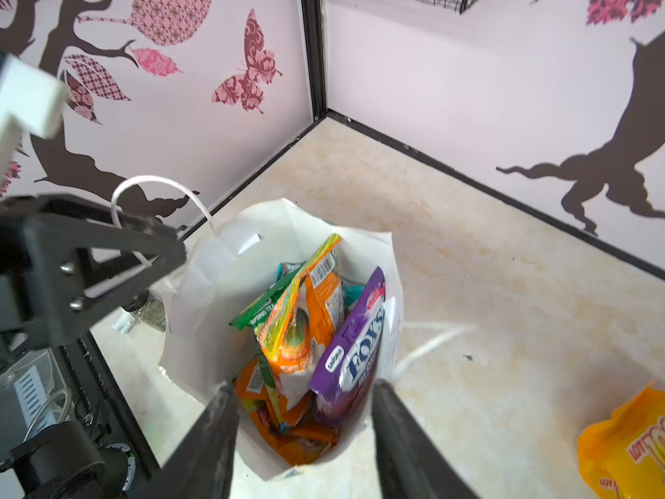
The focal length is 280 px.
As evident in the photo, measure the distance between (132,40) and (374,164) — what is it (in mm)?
493

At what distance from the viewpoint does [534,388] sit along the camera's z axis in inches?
16.98

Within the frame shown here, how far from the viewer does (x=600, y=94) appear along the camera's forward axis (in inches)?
17.32

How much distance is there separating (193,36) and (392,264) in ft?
1.631

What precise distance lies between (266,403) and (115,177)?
1.493 feet

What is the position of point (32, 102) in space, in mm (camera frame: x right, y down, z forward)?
(-150, -69, 120)

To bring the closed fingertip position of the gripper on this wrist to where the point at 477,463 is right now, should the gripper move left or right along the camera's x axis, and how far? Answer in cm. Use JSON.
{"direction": "right", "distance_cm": 19.3}

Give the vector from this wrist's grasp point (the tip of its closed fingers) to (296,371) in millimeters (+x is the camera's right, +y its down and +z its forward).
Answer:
(-23, 58, 163)

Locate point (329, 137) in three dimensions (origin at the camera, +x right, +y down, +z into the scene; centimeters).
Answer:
(-1.1, -26.6, 70.1)

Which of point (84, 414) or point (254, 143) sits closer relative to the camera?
point (84, 414)

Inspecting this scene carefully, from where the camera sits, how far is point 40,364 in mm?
453

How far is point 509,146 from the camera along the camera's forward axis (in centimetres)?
55.9

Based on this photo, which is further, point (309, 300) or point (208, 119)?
point (208, 119)

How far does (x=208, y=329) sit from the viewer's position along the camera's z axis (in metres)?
0.294

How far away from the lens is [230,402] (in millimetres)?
85

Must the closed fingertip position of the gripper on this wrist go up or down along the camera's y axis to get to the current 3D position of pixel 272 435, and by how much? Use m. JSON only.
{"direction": "down", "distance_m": 0.141}

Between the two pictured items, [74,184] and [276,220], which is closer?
[276,220]

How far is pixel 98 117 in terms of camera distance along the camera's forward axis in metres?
0.398

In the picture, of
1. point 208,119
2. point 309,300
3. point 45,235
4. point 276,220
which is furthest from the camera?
point 208,119

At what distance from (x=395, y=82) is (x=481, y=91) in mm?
171

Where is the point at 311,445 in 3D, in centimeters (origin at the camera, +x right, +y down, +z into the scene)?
(-2.5, 19.4, 30.5)

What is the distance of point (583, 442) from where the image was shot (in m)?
0.362

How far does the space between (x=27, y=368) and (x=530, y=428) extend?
805mm

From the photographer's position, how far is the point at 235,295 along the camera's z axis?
0.326 m

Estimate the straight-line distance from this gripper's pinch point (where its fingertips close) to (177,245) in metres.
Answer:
0.140

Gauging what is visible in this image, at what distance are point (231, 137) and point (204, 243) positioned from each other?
43.9 cm

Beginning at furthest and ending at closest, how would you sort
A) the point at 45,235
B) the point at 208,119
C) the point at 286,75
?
the point at 286,75 → the point at 208,119 → the point at 45,235
